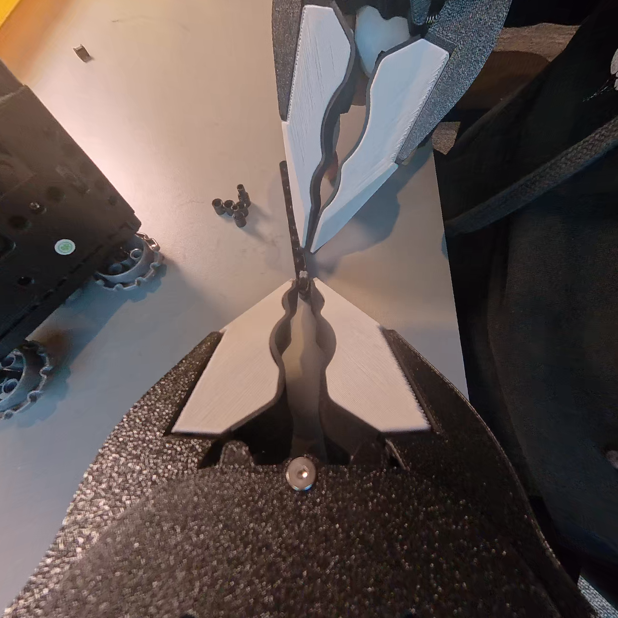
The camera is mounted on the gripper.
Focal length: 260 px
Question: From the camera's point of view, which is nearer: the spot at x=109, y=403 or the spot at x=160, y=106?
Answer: the spot at x=109, y=403

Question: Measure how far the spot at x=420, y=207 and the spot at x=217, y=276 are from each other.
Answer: around 149 mm

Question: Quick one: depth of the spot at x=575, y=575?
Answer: around 174 mm

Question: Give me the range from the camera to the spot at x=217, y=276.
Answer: around 167 mm

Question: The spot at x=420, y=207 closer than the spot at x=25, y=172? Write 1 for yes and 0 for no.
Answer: 0

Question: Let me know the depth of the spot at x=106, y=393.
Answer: around 145 mm

